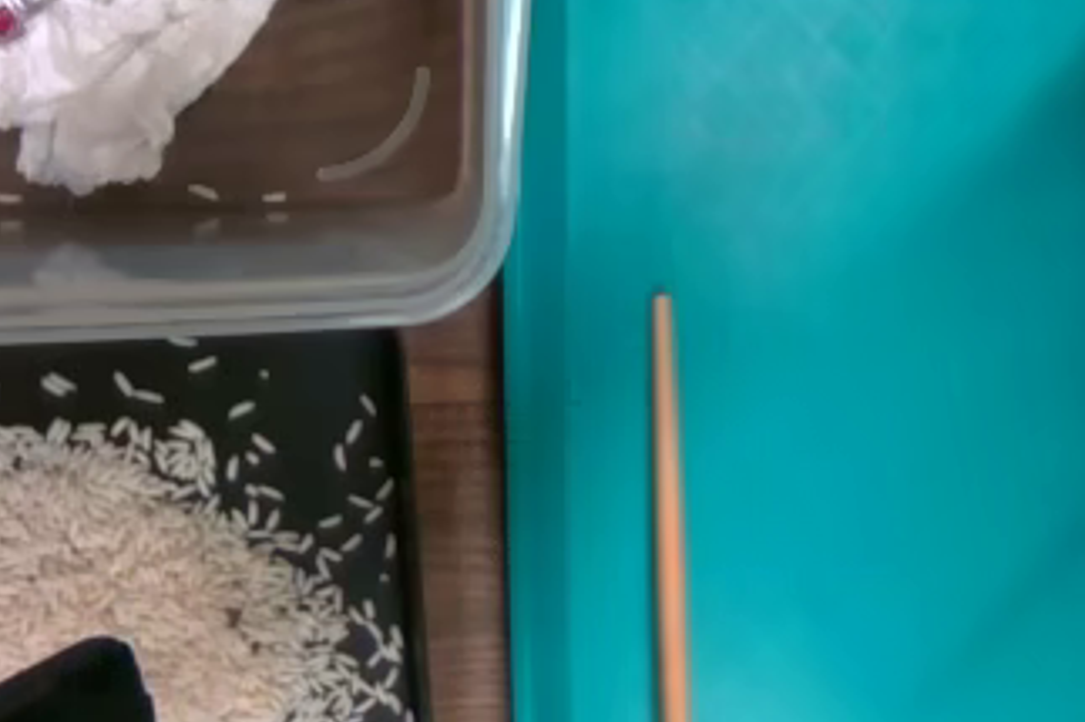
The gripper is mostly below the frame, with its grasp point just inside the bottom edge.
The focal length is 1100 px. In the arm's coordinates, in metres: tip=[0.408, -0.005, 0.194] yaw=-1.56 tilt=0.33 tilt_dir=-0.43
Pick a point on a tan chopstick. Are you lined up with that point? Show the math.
Tan chopstick: pixel (666, 585)
Going straight down, the gripper lands at: (563, 327)
Gap right in the image ~ 0.028 m
Gap up in the image ~ -0.074 m
Image right, in the arm's axes = (cos(yaw), sin(yaw)) = (cos(-1.56), sin(-1.56)) = (0.011, -1.000)
Image up, in the arm's axes = (-sin(yaw), cos(yaw)) = (1.000, 0.011)
Move = gap right * image right + gap up * image up = 0.028 * (0.011, -1.000) + (-0.074) * (1.000, 0.011) = (-0.074, -0.029) m
Target = tip + move = (0.408, -0.005) + (-0.074, -0.029) = (0.334, -0.034) m
Distance to move = sqrt((-0.074)**2 + (-0.029)**2) = 0.079 m
Lined up (within 0.02 m)? 0.079 >= 0.02, so no
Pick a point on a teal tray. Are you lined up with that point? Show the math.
Teal tray: pixel (975, 8)
Going straight down, the gripper lands at: (563, 327)
Gap right in the image ~ 0.108 m
Gap up in the image ~ 0.086 m
Image right, in the arm's axes = (cos(yaw), sin(yaw)) = (cos(-1.56), sin(-1.56)) = (0.011, -1.000)
Image up, in the arm's axes = (-sin(yaw), cos(yaw)) = (1.000, 0.011)
Move = gap right * image right + gap up * image up = 0.108 * (0.011, -1.000) + 0.086 * (1.000, 0.011) = (0.087, -0.107) m
Target = tip + move = (0.408, -0.005) + (0.087, -0.107) = (0.495, -0.112) m
Distance to move = sqrt(0.087**2 + (-0.107)**2) = 0.138 m
Lined up (within 0.02 m)? 0.138 >= 0.02, so no
